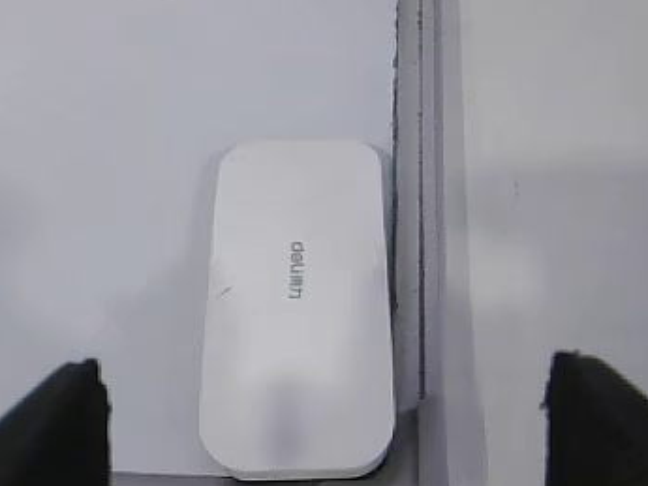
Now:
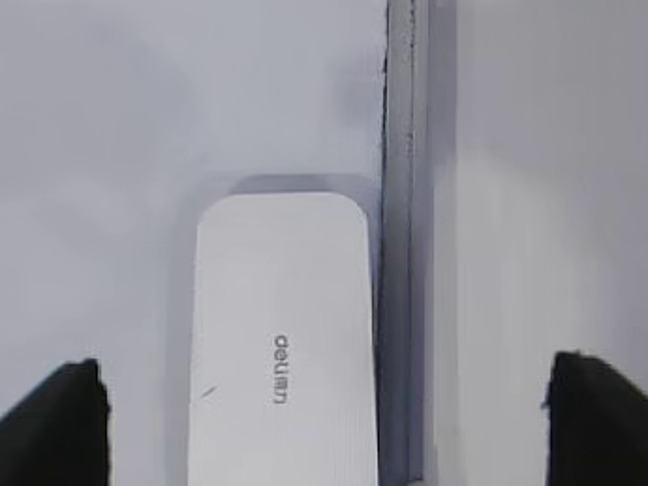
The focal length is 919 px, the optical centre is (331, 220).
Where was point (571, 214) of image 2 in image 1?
[577, 180]
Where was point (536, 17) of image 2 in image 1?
[534, 29]
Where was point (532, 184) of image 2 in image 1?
[538, 157]
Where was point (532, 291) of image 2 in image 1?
[543, 244]
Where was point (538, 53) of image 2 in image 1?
[537, 56]
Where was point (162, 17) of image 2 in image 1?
[192, 28]
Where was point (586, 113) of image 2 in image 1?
[586, 101]
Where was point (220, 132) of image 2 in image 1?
[242, 113]
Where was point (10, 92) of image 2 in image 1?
[50, 85]
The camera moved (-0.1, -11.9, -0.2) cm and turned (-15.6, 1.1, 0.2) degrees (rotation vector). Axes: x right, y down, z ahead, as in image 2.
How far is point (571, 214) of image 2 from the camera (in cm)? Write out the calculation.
Same point in image 1: (577, 180)
Lens distortion: small
With the camera's turn undone = (577, 180) rotated by (15.6, -1.1, -0.2) degrees = (570, -80)
Disparity in y = -80 - 214 = -294 px
Pixels from centre = -80 - 220 = -300 px
Depth = (focal length × move down - pixels from centre × move ahead) / disparity = (919 × (-11.9) - (-300) × (-0.2)) / (-294) = (-10936.1 - 60) / (-294) = -10996.1 / (-294) = 37.4 cm
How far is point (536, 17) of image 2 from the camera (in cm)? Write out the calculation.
Same point in image 1: (534, 29)
Lens distortion: small
With the camera's turn undone = (534, 29) rotated by (15.6, -1.1, -0.2) degrees = (534, -254)
Disparity in y = -254 - 17 = -271 px
Pixels from centre = -254 - 220 = -474 px
Depth = (focal length × move down - pixels from centre × move ahead) / disparity = (919 × (-11.9) - (-474) × (-0.2)) / (-271) = (-10936.1 - 94.8) / (-271) = -11030.9 / (-271) = 40.7 cm
